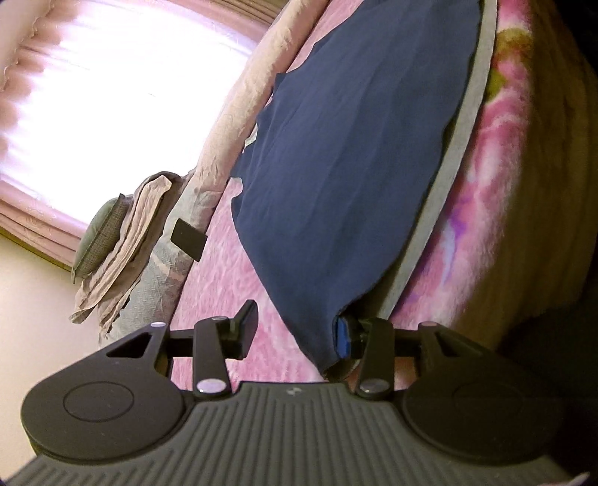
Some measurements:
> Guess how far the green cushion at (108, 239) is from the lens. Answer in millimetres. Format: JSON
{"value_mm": 856}
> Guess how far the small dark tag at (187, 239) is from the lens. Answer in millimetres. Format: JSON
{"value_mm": 736}
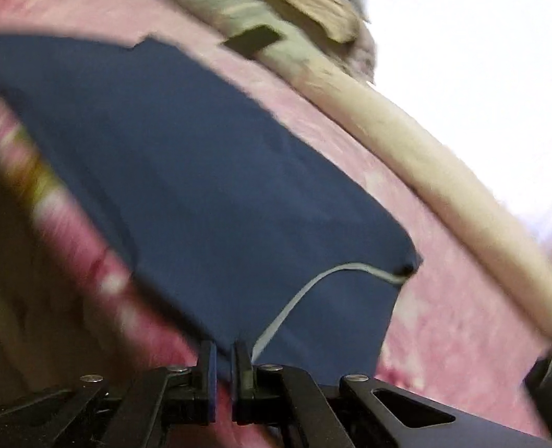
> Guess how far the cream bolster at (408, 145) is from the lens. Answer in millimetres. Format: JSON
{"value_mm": 781}
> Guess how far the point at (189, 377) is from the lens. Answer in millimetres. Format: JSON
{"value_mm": 90}
